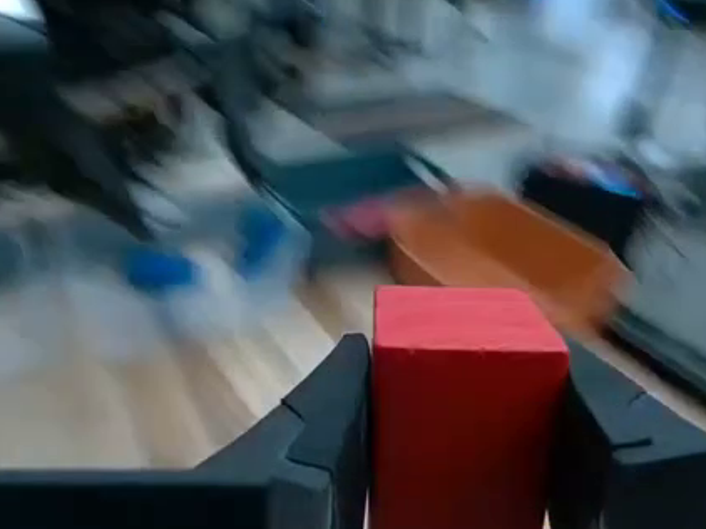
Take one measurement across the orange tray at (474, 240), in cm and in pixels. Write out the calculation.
True size ≈ 21.9 cm
Opposite edges: (390, 221), (618, 287)
Apparent size = √((618 - 390)² + (287 - 221)²) = 237 px
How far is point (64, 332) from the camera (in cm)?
47.4
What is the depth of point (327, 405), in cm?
7.5
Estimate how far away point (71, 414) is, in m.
0.40
